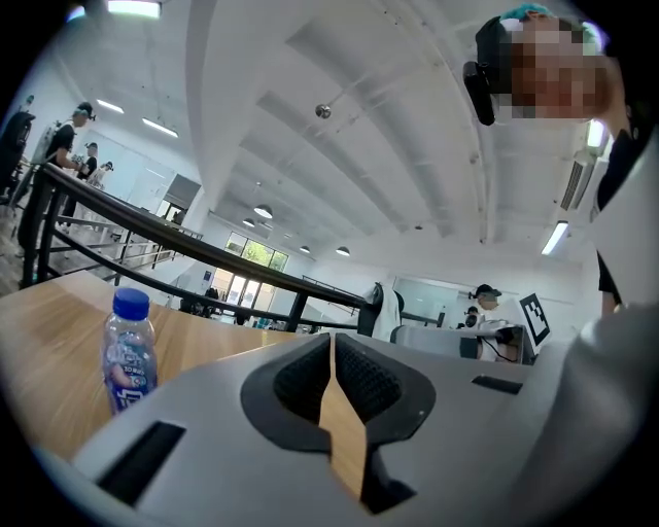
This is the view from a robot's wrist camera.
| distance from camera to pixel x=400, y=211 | 4.31 m |
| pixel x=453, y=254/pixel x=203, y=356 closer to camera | pixel x=203, y=356 |
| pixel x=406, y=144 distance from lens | 2.29 m |
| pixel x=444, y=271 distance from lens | 4.45 m |
